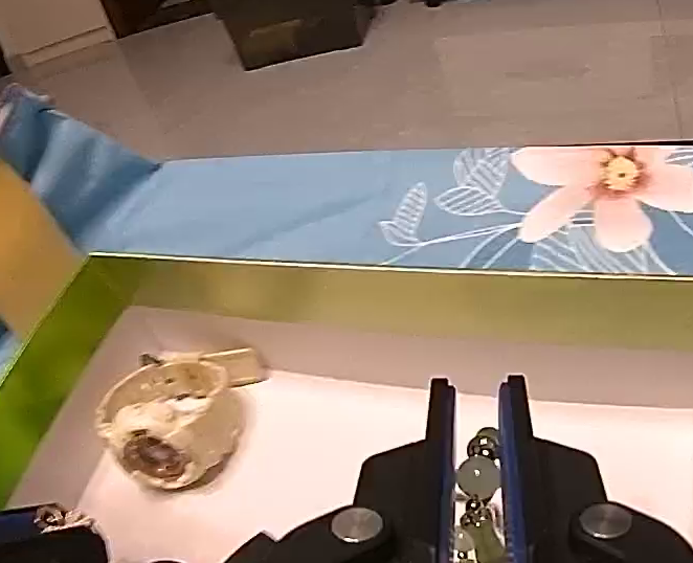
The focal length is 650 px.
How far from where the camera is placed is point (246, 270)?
0.246m

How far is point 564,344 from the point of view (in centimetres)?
20.7

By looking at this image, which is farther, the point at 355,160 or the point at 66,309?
the point at 355,160

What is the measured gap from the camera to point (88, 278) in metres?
0.288

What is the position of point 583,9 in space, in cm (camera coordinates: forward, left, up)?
(140.6, -56.4, 67.0)

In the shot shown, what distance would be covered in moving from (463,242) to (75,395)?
0.205 m

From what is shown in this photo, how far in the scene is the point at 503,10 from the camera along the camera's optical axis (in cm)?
152.2

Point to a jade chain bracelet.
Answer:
(475,483)

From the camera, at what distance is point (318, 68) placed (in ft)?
5.218

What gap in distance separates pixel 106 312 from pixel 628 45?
4.259 feet

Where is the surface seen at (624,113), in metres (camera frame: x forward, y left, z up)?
(1.086, -0.508, 0.312)

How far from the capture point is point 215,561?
0.240 meters

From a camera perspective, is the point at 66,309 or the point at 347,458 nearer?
the point at 347,458

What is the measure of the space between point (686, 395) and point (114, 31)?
2.761m

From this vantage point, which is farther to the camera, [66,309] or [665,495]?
[66,309]

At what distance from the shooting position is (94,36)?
2517 mm

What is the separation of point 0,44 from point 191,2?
1.106 m

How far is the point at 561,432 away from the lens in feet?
0.739
